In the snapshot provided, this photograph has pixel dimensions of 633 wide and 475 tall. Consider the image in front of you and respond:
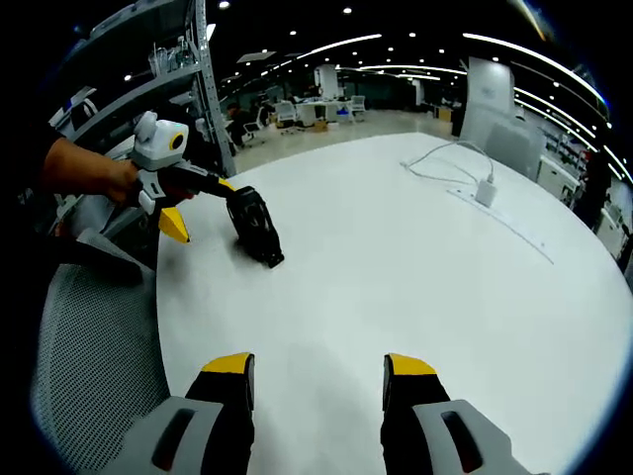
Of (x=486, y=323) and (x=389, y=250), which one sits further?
(x=389, y=250)

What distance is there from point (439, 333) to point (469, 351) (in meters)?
0.040

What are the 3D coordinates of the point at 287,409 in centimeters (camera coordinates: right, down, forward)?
(-2.6, 13.3, 13.9)

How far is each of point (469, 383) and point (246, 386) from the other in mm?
189

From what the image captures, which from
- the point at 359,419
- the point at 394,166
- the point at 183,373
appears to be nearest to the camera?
the point at 359,419

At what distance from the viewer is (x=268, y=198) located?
0.381 meters

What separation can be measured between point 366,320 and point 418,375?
4.79 inches

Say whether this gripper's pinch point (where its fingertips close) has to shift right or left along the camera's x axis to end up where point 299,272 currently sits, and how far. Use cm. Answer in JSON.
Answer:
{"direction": "left", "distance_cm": 2.6}

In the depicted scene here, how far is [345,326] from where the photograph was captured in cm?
19.1

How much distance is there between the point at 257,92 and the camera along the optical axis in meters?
3.926

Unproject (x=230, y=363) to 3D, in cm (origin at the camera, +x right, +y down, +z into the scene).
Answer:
(-4.1, 5.4, 8.3)

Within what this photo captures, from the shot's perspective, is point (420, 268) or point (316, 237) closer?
point (420, 268)

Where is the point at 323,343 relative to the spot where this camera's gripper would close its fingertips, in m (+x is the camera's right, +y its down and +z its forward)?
(0.001, 0.024, 0.055)

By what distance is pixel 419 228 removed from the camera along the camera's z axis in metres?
0.278

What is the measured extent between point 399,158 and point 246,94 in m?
5.356

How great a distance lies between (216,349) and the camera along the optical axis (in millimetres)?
182

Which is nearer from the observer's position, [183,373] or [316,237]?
[183,373]

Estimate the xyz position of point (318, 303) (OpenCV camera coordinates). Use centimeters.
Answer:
(0.1, 5.4, 21.2)

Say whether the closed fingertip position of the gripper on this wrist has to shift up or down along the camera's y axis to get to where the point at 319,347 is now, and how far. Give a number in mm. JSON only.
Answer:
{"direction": "down", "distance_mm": 27}

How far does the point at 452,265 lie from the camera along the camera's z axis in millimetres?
224

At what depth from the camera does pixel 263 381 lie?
158 mm

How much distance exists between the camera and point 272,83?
12.610 ft

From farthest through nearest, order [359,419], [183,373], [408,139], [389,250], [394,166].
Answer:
[408,139], [394,166], [389,250], [183,373], [359,419]

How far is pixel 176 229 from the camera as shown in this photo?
19.0 cm

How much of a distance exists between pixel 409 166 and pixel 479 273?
0.316 meters

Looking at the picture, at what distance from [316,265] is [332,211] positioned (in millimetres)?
112

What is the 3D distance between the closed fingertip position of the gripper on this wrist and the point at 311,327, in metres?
0.071
